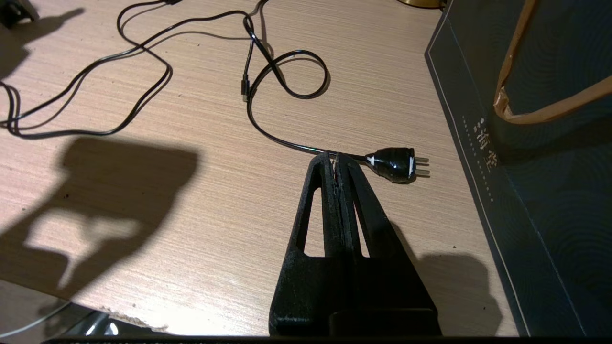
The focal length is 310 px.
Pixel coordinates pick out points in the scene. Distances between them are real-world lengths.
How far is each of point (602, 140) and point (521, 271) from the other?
0.114 m

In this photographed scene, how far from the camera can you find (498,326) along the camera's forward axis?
23.8 centimetres

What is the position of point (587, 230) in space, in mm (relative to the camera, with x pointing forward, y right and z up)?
(176, 164, -33)

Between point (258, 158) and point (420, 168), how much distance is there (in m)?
0.159

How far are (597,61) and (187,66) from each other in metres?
0.364

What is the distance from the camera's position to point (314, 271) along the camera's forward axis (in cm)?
7.8

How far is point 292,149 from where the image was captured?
30.9cm

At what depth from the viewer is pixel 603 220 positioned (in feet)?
0.545

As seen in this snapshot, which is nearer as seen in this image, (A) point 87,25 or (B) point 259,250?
(B) point 259,250

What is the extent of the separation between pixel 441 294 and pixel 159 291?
227mm

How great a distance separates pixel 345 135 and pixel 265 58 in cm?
14.4

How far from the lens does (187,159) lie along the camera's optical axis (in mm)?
302

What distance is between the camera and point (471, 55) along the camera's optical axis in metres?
0.275

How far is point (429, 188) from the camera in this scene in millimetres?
292

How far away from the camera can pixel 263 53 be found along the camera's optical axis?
0.360m

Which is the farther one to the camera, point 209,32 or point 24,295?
point 209,32

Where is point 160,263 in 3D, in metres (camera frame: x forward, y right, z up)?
(0.257, -0.121, -0.075)

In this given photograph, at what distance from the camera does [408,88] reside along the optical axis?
0.350 metres

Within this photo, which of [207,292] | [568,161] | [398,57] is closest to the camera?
[568,161]

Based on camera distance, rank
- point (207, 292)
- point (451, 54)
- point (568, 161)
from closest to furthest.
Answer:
1. point (568, 161)
2. point (207, 292)
3. point (451, 54)

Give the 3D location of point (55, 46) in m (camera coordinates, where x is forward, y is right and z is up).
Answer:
(0.380, -0.310, 0.158)

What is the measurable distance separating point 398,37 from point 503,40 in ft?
0.592

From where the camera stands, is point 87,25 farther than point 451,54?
Yes
